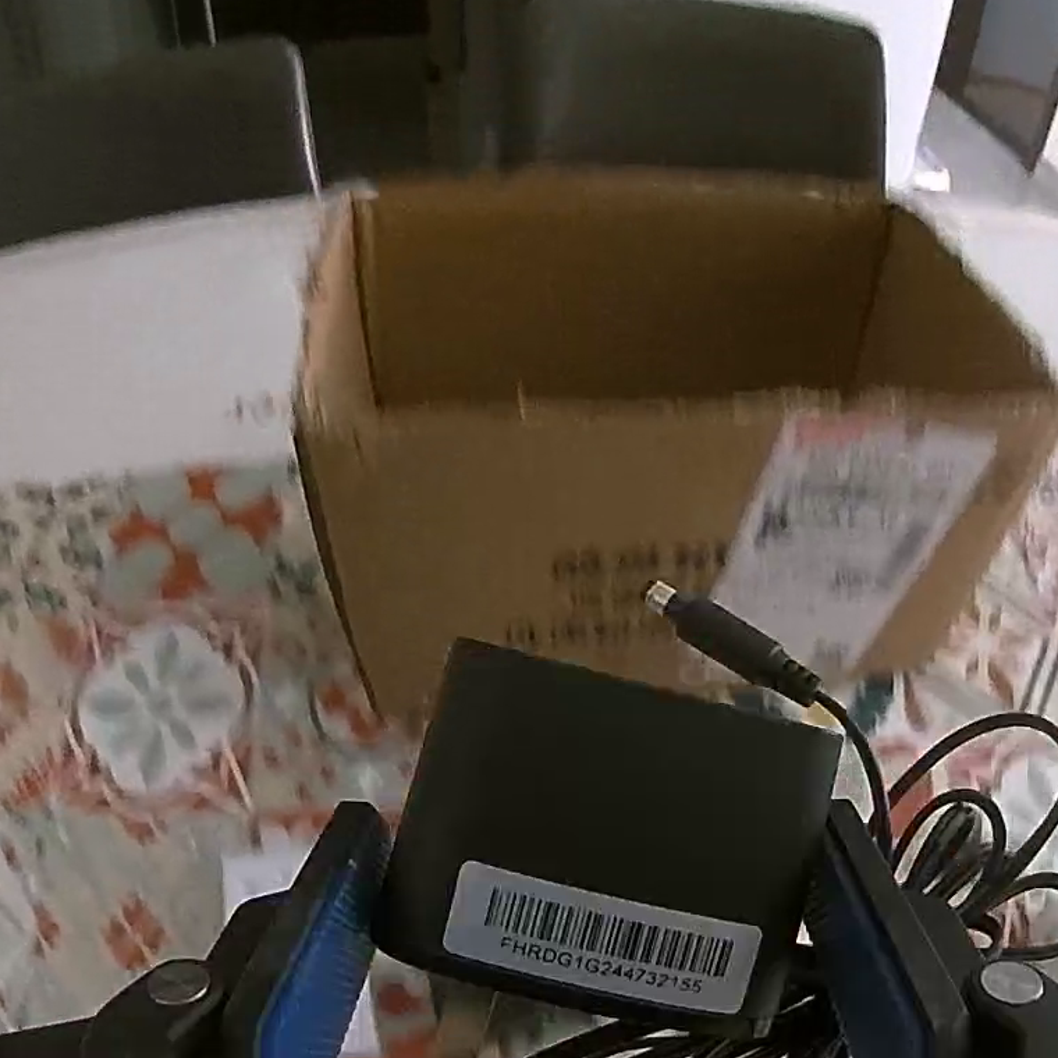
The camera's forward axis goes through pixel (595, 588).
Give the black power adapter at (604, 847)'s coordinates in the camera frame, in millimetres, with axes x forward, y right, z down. (100, 2, 29)
